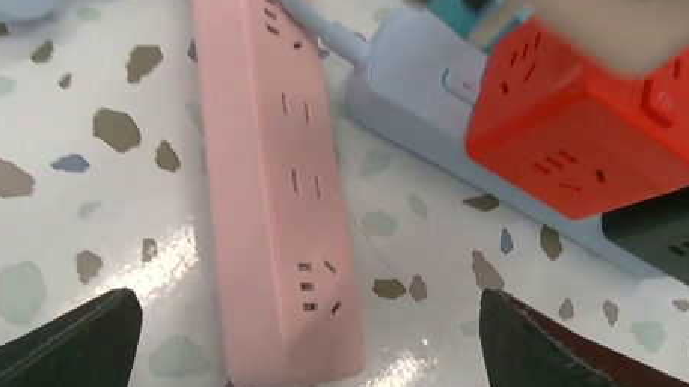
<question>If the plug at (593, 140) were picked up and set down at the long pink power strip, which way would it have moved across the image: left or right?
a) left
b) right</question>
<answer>a)</answer>
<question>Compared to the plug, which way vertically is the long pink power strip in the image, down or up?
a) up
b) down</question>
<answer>b)</answer>
